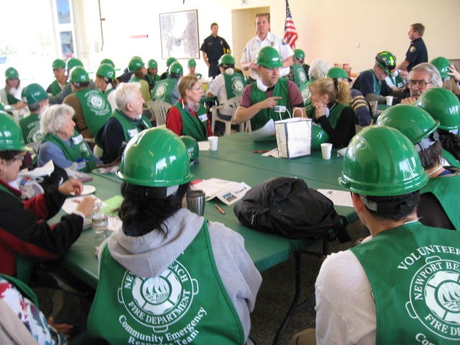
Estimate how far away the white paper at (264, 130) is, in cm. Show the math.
Endpoints: (253, 139), (274, 125)
Real span ≈ 23.7 cm
Span in pixels = sqrt((274 - 253)^2 + (139 - 125)^2) = 25 px
Focal length ≈ 420 px
Distance from the camera = focal length * real span / span in pixels = 420 * 23.7 / 25 = 398.2 cm
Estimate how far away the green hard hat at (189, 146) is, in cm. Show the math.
Endpoints: (185, 135), (196, 161)
Real span ≈ 21.6 cm
Span in pixels = sqrt((196 - 185)^2 + (161 - 135)^2) = 28 px
Distance from the camera = focal length * real span / span in pixels = 420 * 21.6 / 28 = 324.0 cm
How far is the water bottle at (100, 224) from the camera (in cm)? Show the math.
Endpoints: (101, 201), (96, 253)
Real span ≈ 24.8 cm
Span in pixels = sqrt((101 - 96)^2 + (253 - 201)^2) = 52 px
Distance from the camera = focal length * real span / span in pixels = 420 * 24.8 / 52 = 200.3 cm
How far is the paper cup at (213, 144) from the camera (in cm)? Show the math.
Endpoints: (213, 135), (213, 151)
Real span ≈ 13.4 cm
Span in pixels = 151 - 135 = 16 px
Distance from the camera = focal length * real span / span in pixels = 420 * 13.4 / 16 = 351.8 cm
